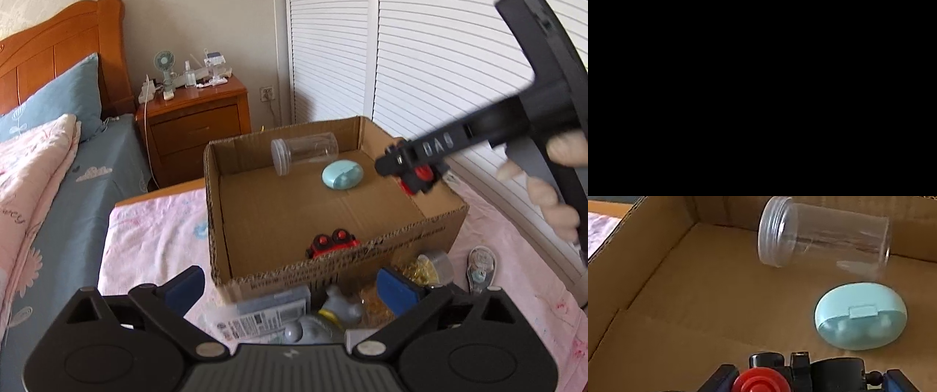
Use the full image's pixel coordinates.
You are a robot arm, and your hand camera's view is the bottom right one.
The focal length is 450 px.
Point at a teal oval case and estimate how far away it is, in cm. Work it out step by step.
Position in the image: (861, 321)
Endpoints: (814, 321), (907, 313)
Size in the image = sqrt((907 - 814)^2 + (321 - 313)^2) = 93 px
Real size ≈ 5.9 cm
Depth = focal length * real size / size in the image = 450 * 5.9 / 93 = 28.5 cm
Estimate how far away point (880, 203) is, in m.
0.317
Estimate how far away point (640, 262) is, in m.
0.328
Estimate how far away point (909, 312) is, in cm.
30.4
